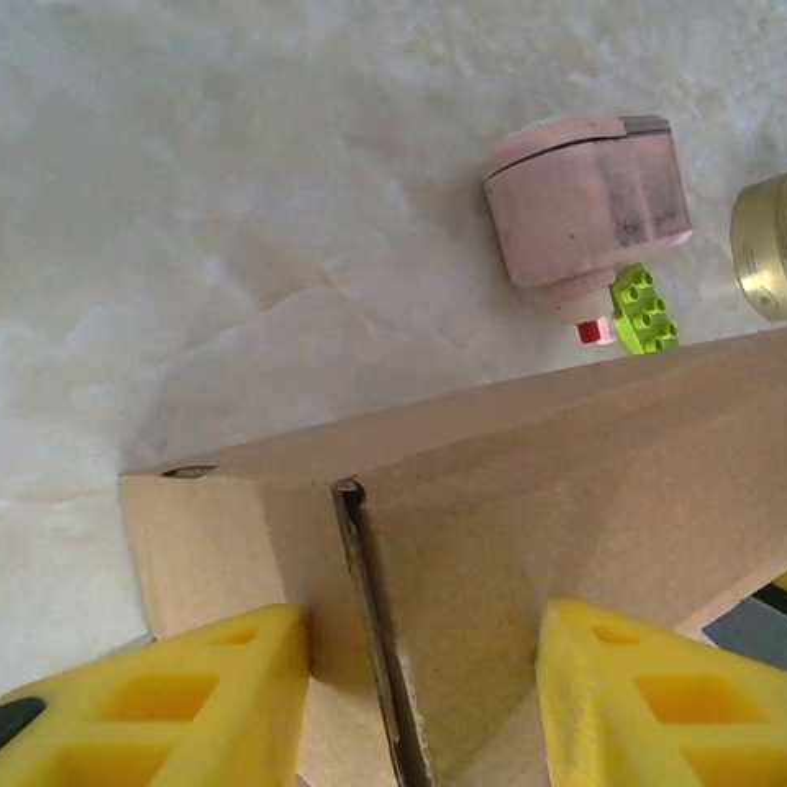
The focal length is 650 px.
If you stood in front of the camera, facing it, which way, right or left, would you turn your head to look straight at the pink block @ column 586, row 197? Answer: Left
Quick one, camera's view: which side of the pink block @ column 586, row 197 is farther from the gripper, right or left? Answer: Right
